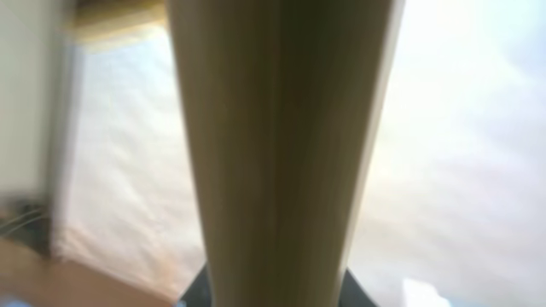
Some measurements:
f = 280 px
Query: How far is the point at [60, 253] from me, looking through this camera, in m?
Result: Estimated at 0.901 m.
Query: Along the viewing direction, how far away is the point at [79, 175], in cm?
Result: The depth is 87.5 cm.
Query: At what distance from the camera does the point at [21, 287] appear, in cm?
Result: Roughly 70.2 cm.
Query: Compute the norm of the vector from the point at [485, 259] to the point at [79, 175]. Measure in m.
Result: Just about 1.036 m.
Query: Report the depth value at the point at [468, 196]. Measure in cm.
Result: The point at [468, 196] sits about 41.9 cm away.
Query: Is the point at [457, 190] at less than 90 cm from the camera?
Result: yes
